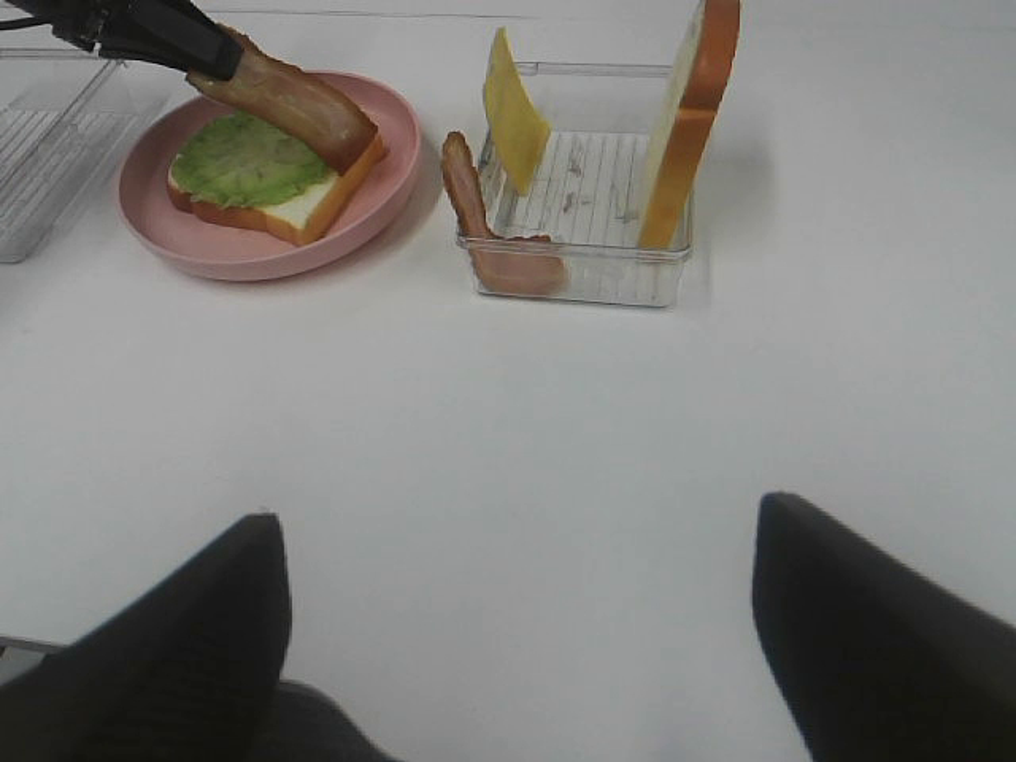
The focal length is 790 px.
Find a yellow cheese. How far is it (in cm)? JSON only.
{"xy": [519, 134], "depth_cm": 54.3}
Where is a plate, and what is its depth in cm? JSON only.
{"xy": [207, 250], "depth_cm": 51.7}
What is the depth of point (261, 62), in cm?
49.0
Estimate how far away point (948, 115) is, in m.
0.567
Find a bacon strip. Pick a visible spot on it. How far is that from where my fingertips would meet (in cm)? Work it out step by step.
Where the fingertips would meet: at (510, 558), depth ≈ 12.0 cm
Bacon strip: at (270, 88), depth ≈ 49.3 cm
Ahead = object depth − fingertip depth = 49.3 − 12.0 = 37.3 cm
Right of the fingertips ≈ -14.7 cm
Down from the fingertips ≈ -19.4 cm
Straight-line distance = √(ahead² + right² + down²) = √(37.3² + (-14.7)² + (-19.4)²) = 44.5 cm
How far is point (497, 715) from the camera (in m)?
0.328
